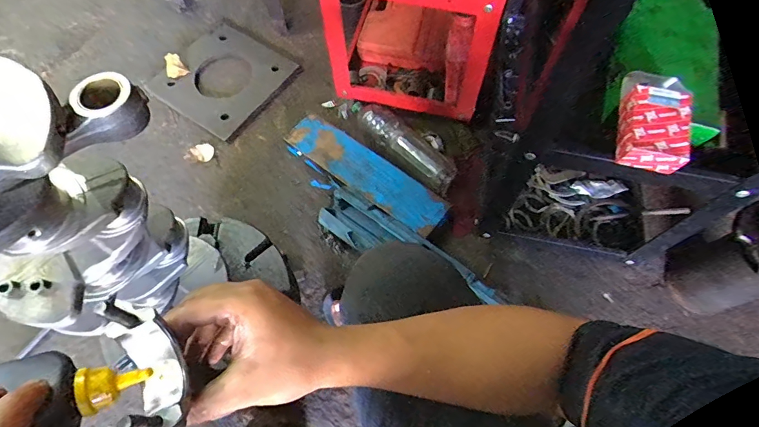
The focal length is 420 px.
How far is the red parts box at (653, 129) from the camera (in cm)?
61.5
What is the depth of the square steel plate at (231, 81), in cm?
114.8
